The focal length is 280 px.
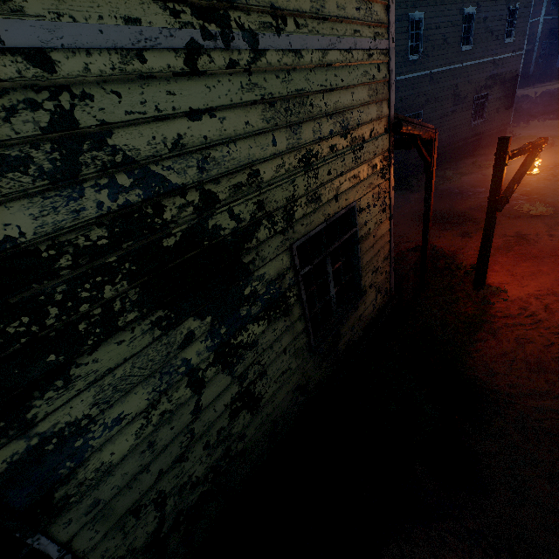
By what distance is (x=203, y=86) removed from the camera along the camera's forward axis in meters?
1.88

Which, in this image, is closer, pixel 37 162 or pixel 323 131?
pixel 37 162

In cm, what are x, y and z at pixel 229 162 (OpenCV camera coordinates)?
(-38, -89, 214)

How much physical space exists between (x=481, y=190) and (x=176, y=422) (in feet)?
49.2

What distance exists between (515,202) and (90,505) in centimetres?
1424

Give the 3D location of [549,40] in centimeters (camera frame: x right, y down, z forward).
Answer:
(2552, -2256, 2639)

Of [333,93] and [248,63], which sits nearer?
[248,63]

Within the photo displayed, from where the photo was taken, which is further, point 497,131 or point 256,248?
point 497,131

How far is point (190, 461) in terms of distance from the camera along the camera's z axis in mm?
2420

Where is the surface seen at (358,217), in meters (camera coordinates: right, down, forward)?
(1.11, -0.87, 3.94)

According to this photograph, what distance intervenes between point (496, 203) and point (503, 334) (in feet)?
8.66

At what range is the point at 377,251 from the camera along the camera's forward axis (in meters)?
4.65

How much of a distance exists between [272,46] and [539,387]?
601cm

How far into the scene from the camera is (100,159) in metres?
1.52

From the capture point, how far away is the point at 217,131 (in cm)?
202

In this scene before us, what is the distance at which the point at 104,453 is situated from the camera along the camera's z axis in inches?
72.6

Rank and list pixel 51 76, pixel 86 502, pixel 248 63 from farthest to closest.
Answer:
pixel 248 63
pixel 86 502
pixel 51 76

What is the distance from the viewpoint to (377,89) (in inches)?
144

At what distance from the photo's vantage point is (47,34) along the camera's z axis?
49.9 inches

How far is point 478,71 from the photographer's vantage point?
16016 mm

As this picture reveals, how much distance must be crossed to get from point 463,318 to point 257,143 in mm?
5987

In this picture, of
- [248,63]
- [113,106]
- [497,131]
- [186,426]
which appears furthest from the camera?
[497,131]

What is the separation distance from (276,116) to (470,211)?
36.9 feet
